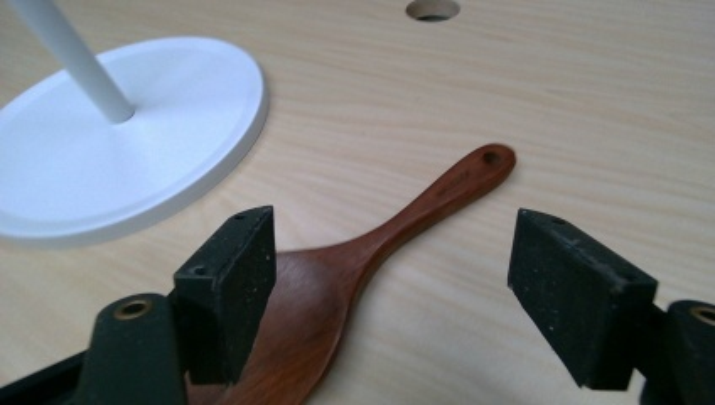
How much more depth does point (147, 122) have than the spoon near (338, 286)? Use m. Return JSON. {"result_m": 0.093}
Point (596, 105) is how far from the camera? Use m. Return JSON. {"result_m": 0.238}
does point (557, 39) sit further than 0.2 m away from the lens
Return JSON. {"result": true}
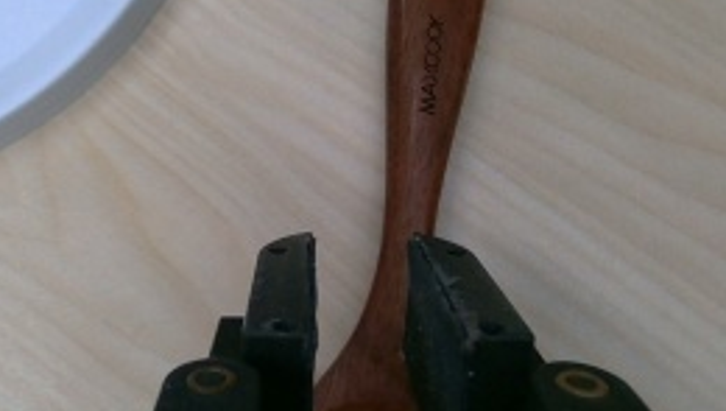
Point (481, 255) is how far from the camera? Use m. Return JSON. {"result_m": 0.156}
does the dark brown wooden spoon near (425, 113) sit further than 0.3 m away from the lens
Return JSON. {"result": false}
